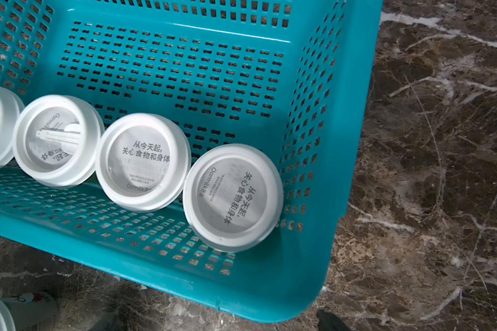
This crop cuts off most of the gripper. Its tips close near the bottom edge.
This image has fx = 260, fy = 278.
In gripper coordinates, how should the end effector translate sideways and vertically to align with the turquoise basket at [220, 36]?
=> right: 0.3 cm / up: 8.9 cm
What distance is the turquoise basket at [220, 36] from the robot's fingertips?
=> 26.7 cm
